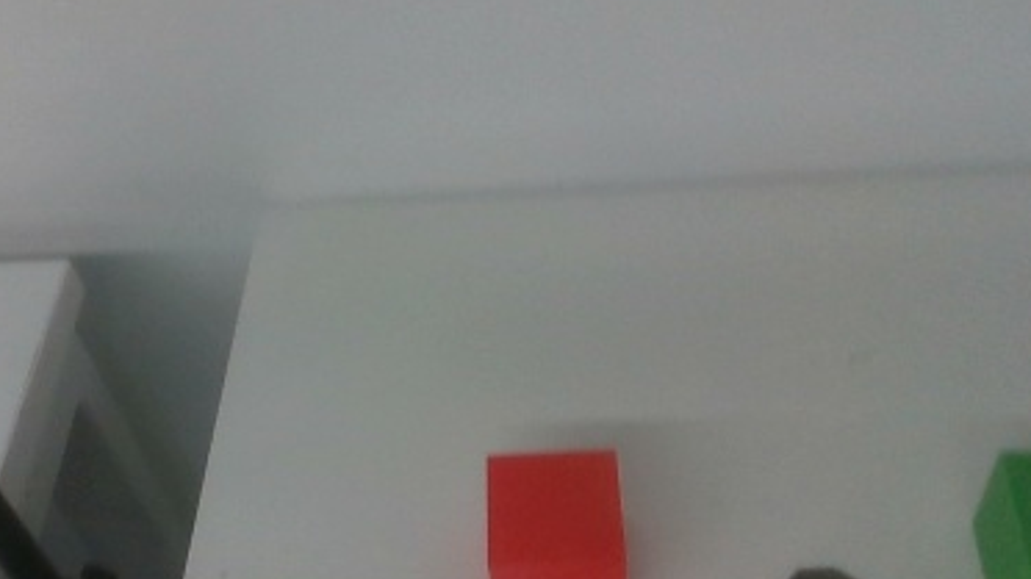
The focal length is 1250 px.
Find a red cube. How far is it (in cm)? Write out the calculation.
Pixel: (558, 549)
Endpoints: (489, 537), (622, 537)
Span in pixels = 622 - 489 = 133 px
True span ~ 4.7 cm
Depth = focal length * true span / span in pixels = 1250 * 4.7 / 133 = 44.2 cm
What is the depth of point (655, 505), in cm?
50.8
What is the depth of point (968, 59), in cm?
57.6
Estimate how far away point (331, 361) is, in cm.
59.1
